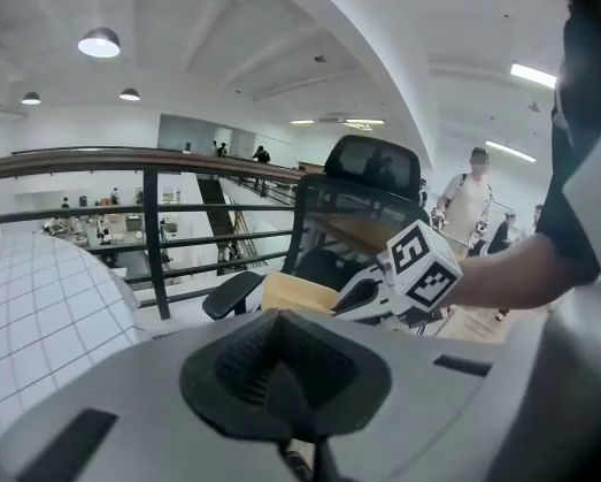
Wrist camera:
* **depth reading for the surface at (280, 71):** 3.4 m.
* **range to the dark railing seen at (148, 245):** 0.6 m.
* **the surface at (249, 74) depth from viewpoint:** 3.6 m.
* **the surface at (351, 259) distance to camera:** 0.7 m.
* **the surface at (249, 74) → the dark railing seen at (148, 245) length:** 5.8 m.
